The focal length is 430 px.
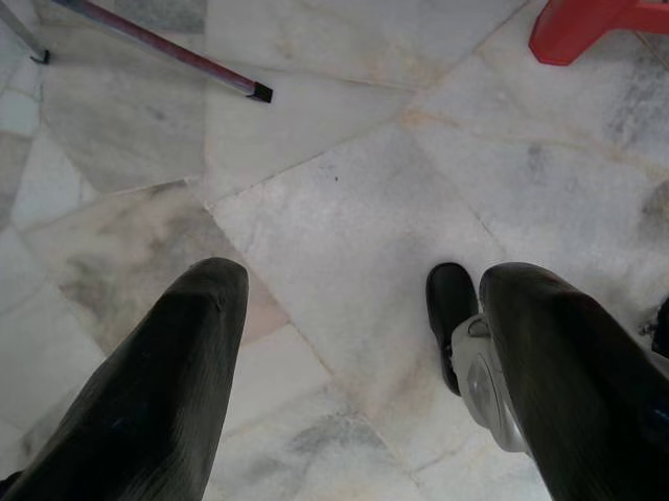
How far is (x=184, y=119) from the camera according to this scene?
69.0 centimetres

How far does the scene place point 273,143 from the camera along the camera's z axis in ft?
2.196

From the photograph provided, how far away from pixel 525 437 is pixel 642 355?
3.2 cm

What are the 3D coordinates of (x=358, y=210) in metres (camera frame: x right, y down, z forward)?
(0.030, -0.064, 0.654)

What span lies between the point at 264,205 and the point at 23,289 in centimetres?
47.6

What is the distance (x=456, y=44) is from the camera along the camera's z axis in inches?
24.75

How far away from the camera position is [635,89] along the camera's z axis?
601mm

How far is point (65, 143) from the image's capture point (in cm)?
73.1

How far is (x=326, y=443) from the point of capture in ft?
2.194

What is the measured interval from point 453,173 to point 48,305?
72.3cm

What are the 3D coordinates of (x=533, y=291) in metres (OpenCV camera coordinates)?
(0.037, 0.008, 0.082)

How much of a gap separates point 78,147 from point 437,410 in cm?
73.0

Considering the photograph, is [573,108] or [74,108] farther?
[74,108]

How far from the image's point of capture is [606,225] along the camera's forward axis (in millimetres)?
613

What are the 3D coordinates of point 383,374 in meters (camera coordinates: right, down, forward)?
(0.068, 0.187, 0.652)

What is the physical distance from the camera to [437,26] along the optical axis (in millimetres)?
631

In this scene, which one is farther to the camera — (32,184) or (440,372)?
(32,184)

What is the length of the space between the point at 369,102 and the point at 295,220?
213mm

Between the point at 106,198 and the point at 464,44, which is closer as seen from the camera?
the point at 464,44

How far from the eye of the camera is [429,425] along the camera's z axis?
25.32 inches

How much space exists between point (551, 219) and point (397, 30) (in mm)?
363
